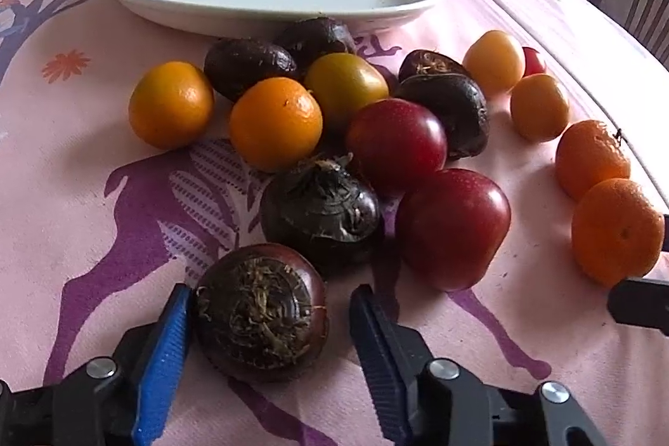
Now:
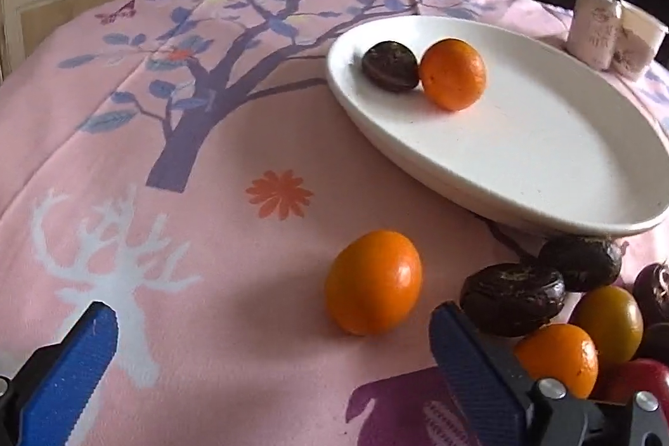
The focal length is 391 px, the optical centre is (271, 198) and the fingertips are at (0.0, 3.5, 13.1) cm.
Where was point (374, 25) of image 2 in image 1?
out of view
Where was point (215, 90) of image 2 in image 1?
[29, 16]
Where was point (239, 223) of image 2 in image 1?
[36, 92]
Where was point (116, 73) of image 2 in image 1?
out of view
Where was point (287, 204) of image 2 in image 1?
[69, 69]
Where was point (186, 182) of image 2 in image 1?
[1, 80]
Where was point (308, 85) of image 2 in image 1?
out of view
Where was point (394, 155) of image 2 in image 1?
[140, 9]
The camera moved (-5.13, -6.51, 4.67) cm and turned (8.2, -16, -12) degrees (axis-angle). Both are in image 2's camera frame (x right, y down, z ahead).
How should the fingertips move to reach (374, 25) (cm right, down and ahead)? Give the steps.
Same point in image 1: out of view, so can't triangulate
Depth by eye ≈ 27.8 cm
Right of the camera ≈ 8.0 cm
Down from the camera ≈ -13.6 cm
From the fingertips = (right, down, depth) − fingertips = (8.0, -13.6, 27.8) − (0.0, 3.5, 13.1) = (8.0, -17.1, 14.7) cm
Between the fingers? no
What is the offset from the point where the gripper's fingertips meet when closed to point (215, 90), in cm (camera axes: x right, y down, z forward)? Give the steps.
Same point in image 1: (29, 16)
Lens distortion: too large to triangulate
Depth by eye ≈ 27.5 cm
Right of the camera ≈ -4.1 cm
Down from the camera ≈ -7.9 cm
From the fingertips = (right, down, depth) − fingertips = (-4.1, -7.9, 27.5) − (0.0, 3.5, 13.1) = (-4.1, -11.4, 14.4) cm
Between the fingers? no
